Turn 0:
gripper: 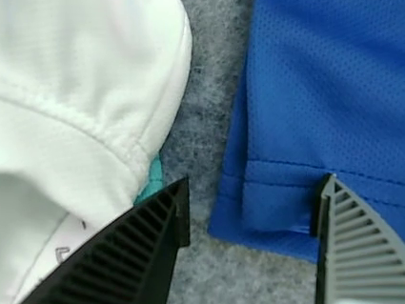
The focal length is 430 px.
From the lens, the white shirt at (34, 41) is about 11.6 centimeters away.
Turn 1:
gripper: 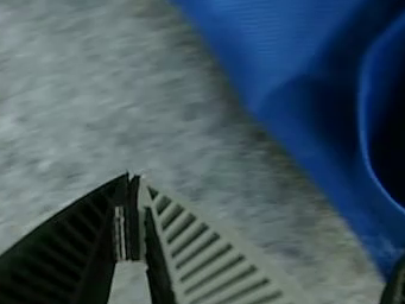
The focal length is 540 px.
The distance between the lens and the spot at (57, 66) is 14.9 centimeters.
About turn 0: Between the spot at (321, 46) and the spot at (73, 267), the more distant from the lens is the spot at (321, 46).
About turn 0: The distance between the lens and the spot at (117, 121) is 12.8 centimeters.
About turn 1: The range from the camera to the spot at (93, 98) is 15.5 centimeters.
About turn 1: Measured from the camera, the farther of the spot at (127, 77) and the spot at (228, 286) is the spot at (127, 77).
